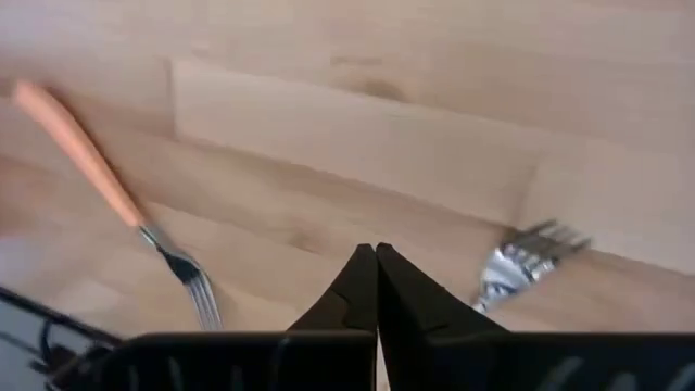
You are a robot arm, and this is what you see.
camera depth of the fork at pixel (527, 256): 16.2cm
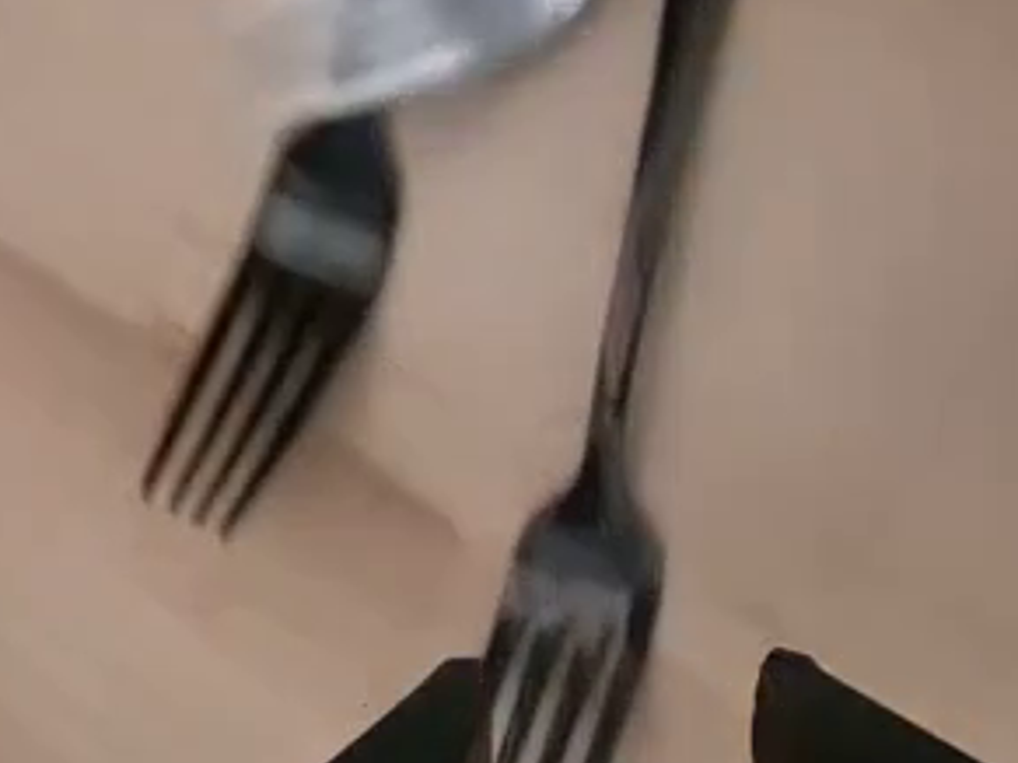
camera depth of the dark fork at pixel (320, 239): 18.6cm
